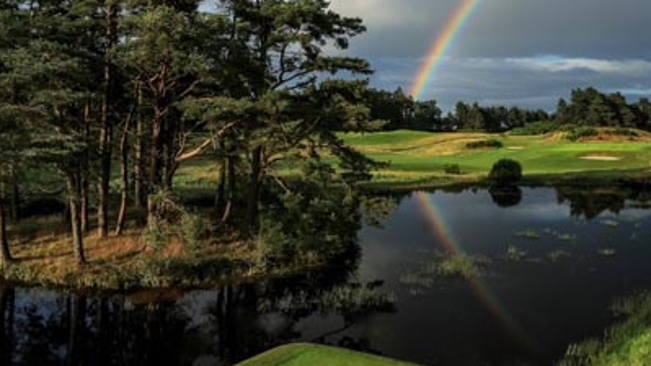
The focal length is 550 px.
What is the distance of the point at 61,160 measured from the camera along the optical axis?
26.0m

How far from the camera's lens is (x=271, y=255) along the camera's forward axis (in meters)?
29.6

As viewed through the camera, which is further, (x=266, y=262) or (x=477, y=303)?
(x=266, y=262)

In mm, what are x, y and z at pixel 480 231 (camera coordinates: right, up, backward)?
(11473, -3547, -41402)

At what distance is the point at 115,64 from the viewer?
2696 cm

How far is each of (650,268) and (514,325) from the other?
13770mm

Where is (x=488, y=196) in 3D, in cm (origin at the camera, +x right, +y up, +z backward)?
(1799, -149, -6157)

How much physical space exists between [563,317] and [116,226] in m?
24.1

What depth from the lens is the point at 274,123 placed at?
92.6 feet

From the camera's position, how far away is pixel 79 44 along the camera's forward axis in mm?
27966

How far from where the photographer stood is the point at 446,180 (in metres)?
73.1

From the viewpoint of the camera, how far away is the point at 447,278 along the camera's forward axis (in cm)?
2806

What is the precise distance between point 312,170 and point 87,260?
12240mm

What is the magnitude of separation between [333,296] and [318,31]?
43.2 feet

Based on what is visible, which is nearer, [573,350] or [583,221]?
[573,350]

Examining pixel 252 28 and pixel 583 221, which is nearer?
pixel 252 28

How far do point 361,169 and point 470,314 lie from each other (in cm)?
1057

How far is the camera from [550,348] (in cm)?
1903

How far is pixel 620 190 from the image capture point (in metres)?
66.7

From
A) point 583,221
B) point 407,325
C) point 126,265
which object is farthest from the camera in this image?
point 583,221

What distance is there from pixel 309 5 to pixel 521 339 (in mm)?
16961

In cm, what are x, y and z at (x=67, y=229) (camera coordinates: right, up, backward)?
(-1548, -278, -3231)

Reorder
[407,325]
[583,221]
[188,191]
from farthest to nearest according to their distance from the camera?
[188,191], [583,221], [407,325]
